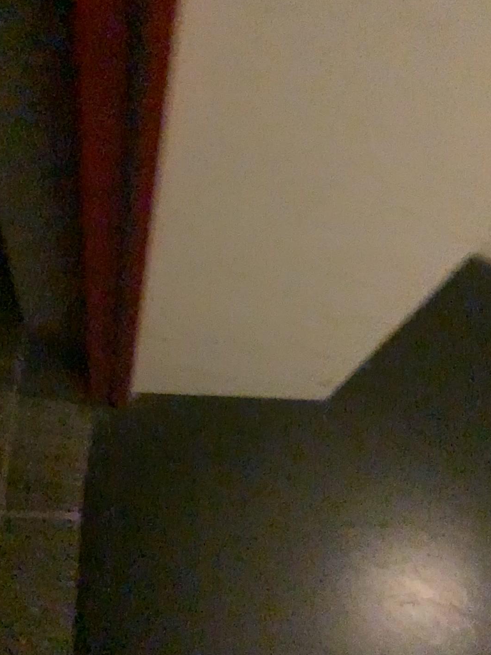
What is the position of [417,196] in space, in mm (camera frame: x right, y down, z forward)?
(142, -109, 606)

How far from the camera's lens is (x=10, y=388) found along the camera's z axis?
43.4 inches

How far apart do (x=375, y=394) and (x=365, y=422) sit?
2.0 inches

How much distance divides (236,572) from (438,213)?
0.65 m

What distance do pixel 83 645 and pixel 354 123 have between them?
798mm

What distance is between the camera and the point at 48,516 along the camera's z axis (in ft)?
3.44

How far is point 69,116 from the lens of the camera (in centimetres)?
60

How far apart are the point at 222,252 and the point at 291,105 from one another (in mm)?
218

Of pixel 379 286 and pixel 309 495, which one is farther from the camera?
pixel 309 495

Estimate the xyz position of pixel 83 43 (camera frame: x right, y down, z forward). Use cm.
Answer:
(-11, -19, 48)

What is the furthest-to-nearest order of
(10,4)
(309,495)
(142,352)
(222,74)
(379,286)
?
(309,495) → (142,352) → (379,286) → (10,4) → (222,74)

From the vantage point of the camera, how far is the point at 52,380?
3.66ft

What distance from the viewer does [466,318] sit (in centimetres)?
129

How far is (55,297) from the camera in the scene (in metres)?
0.85

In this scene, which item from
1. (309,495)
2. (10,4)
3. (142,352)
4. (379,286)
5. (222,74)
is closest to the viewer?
(222,74)

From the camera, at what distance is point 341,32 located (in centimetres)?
44

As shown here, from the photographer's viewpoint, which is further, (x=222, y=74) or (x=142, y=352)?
(x=142, y=352)

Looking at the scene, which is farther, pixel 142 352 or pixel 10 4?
pixel 142 352

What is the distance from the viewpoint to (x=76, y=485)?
1072mm

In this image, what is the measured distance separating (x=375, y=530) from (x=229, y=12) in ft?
2.89

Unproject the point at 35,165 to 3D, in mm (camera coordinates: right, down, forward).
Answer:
(-187, -144, 639)

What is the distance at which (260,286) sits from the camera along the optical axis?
2.55 feet

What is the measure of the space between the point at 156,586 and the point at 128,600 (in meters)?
0.04
